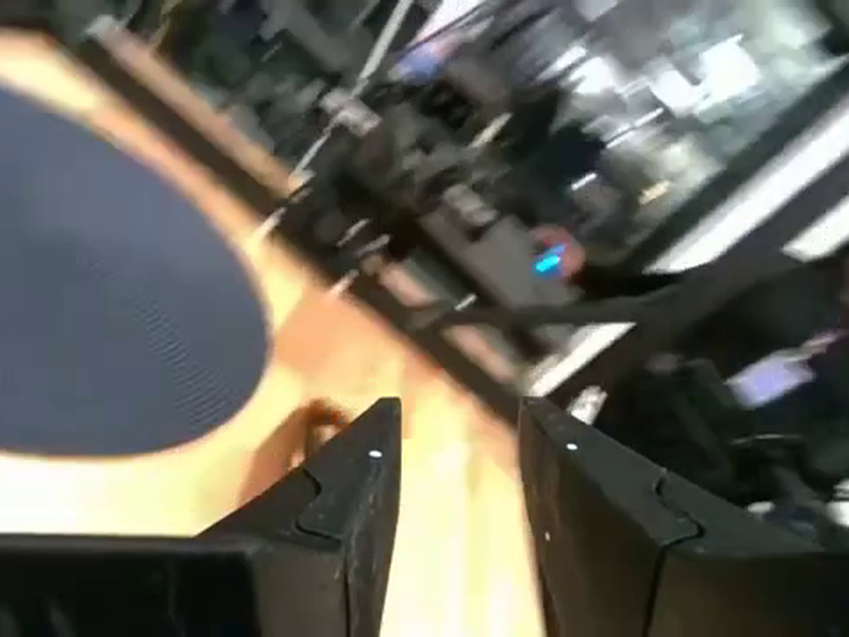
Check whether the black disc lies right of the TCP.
no
